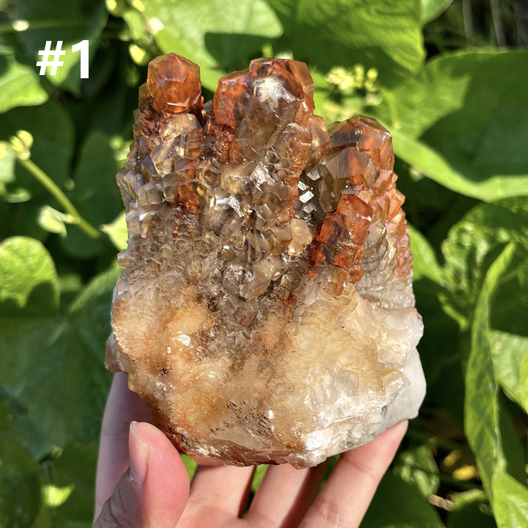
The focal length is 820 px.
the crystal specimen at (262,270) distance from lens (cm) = 25
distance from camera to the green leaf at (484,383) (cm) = 30
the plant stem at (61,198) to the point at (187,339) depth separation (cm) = 8
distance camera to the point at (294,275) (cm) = 26
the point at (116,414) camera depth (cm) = 32
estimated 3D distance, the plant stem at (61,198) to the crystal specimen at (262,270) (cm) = 13
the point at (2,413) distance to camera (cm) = 35
